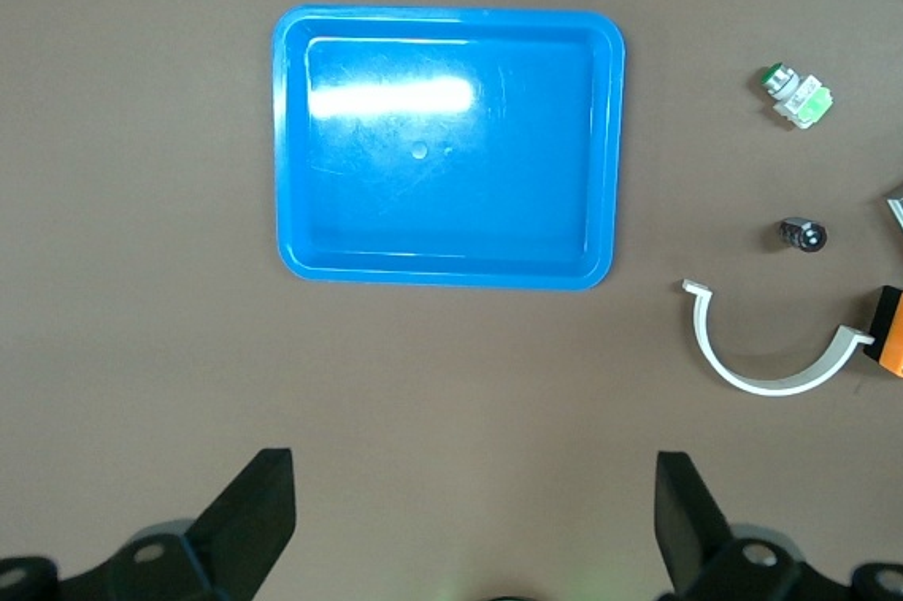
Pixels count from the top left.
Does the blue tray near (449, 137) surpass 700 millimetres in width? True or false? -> False
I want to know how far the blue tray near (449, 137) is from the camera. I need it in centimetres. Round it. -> 62
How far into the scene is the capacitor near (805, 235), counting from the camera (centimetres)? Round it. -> 57
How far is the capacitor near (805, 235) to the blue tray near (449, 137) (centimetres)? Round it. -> 35
